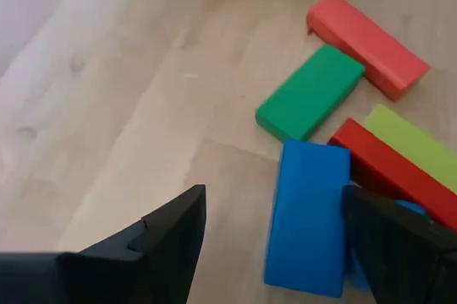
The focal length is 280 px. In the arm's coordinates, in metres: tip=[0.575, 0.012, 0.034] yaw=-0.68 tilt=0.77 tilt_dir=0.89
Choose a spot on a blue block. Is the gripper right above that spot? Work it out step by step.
Blue block: at (306, 214)
Where the gripper would land: (271, 206)
Error right in the image ≈ 0.014 m
Error up in the image ≈ -0.004 m
Image right, in the arm's axes = (cos(yaw), sin(yaw)) = (cos(-0.68), sin(-0.68)) = (0.778, -0.629)
Image up, in the arm's axes = (-sin(yaw), cos(yaw)) = (0.629, 0.778)
Move = error right × image right + error up × image up = 0.014 × (0.778, -0.629) + (-0.004) × (0.629, 0.778) = (0.008, -0.012) m
Target = tip + move = (0.575, 0.012) + (0.008, -0.012) = (0.583, 0.000) m
Length of the move = √(0.008² + (-0.012)²) = 0.014 m
Lined up (within 0.02 m)? 0.014 < 0.02, so yes
